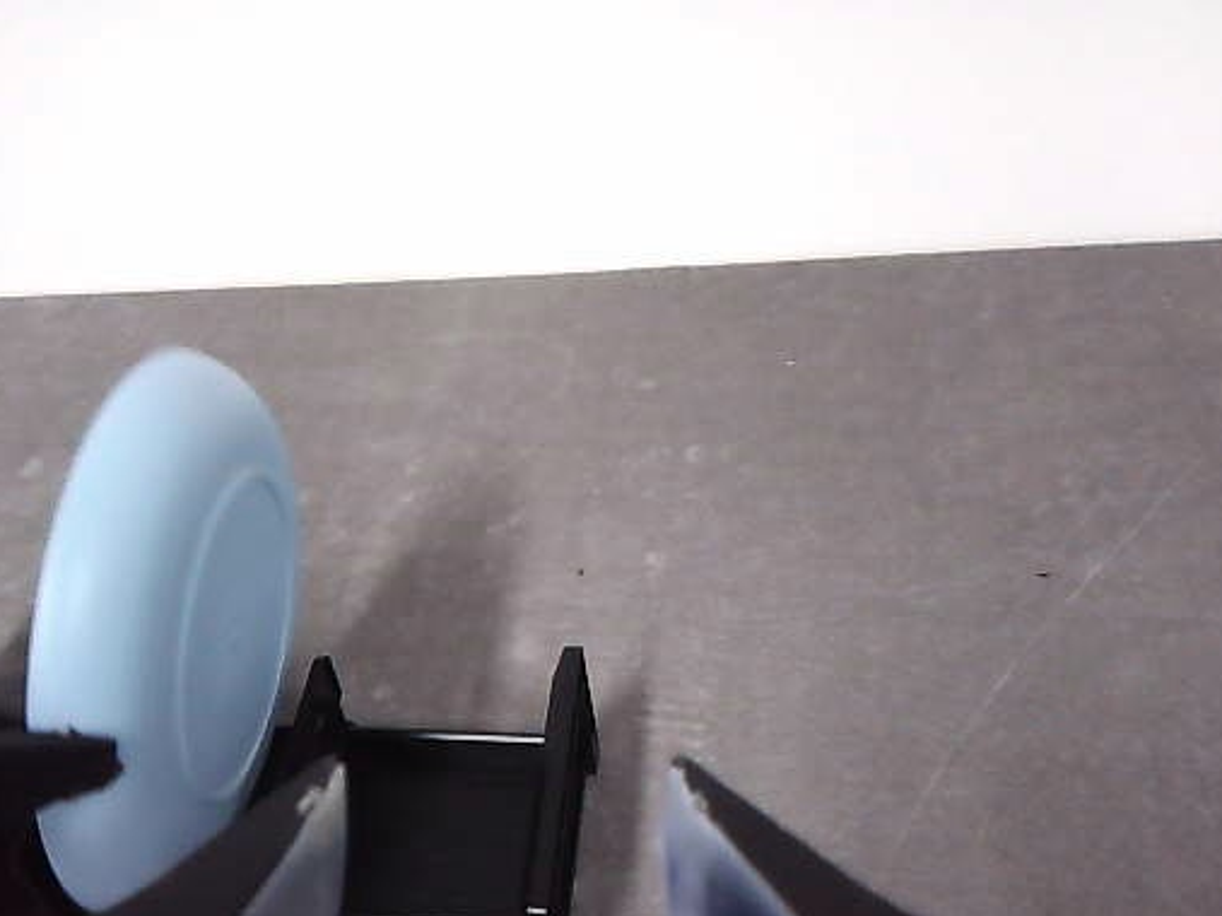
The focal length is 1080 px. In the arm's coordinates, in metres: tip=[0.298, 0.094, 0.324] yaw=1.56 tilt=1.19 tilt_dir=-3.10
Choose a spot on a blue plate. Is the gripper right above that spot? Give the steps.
Blue plate: pixel (177, 615)
Where the gripper would land: below the picture
Offset right in the picture ~ -0.115 m
Offset up in the picture ~ 0.155 m
Picture right, in the arm's axes = (cos(yaw), sin(yaw)) = (cos(1.56), sin(1.56)) = (0.011, 1.000)
Picture up, in the arm's axes = (-sin(yaw), cos(yaw)) = (-1.000, 0.011)
Move = offset right * picture right + offset up * picture up = -0.115 * (0.011, 1.000) + 0.155 * (-1.000, 0.011) = (-0.156, -0.113) m
Goal = tip + move = (0.298, 0.094) + (-0.156, -0.113) = (0.142, -0.019) m
Length of the move = sqrt((-0.156)**2 + (-0.113)**2) = 0.193 m
Lined up (within 0.02 m)? 0.193 >= 0.02, so no
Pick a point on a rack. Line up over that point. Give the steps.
Rack: pixel (451, 854)
Where the gripper would land: below the picture
Offset right in the picture ~ -0.055 m
Offset up in the picture ~ 0.179 m
Picture right, in the arm's axes = (cos(yaw), sin(yaw)) = (cos(1.56), sin(1.56)) = (0.011, 1.000)
Picture up, in the arm's axes = (-sin(yaw), cos(yaw)) = (-1.000, 0.011)
Move = offset right * picture right + offset up * picture up = -0.055 * (0.011, 1.000) + 0.179 * (-1.000, 0.011) = (-0.180, -0.053) m
Goal = tip + move = (0.298, 0.094) + (-0.180, -0.053) = (0.118, 0.041) m
Length of the move = sqrt((-0.180)**2 + (-0.053)**2) = 0.188 m
Already lined up (within 0.02 m)? 0.188 >= 0.02, so no
